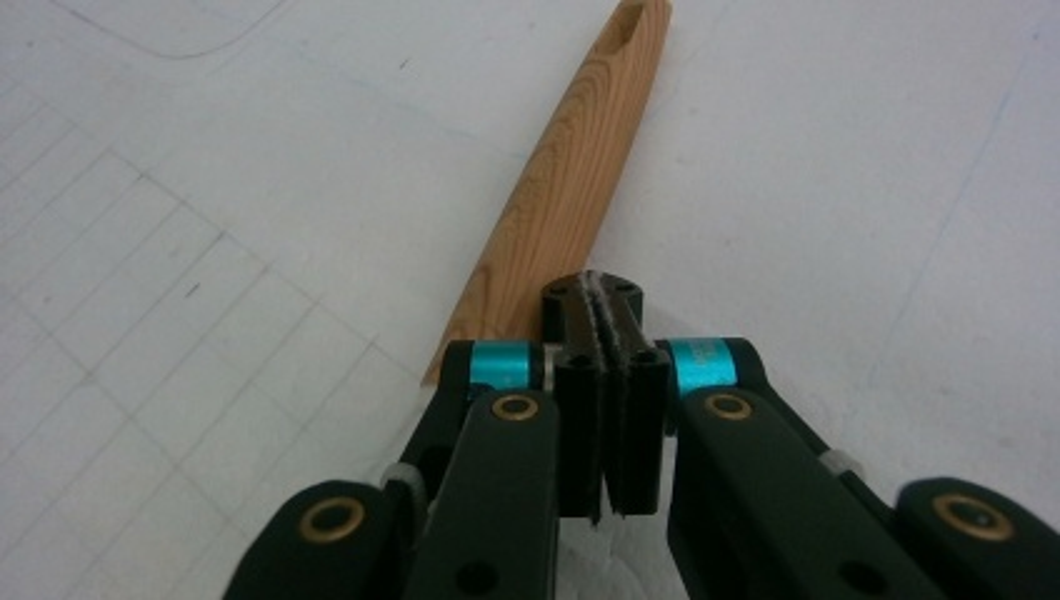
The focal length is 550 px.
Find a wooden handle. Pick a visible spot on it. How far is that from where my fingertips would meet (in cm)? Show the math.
Where the fingertips would meet: at (573, 330), depth ≈ 11.2 cm
Wooden handle: at (543, 236), depth ≈ 10.0 cm
Forward = object depth - fingertip depth = 10.0 - 11.2 = -1.2 cm
Right of the fingertips ≈ -0.6 cm
Down from the fingertips ≈ -1.8 cm
Total distance = sqrt(forward^2 + right^2 + down^2) = sqrt((-1.2)^2 + (-0.6)^2 + (-1.8)^2) = 2.2 cm
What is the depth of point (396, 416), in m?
0.120
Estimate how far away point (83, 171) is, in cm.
16.5
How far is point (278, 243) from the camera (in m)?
0.143
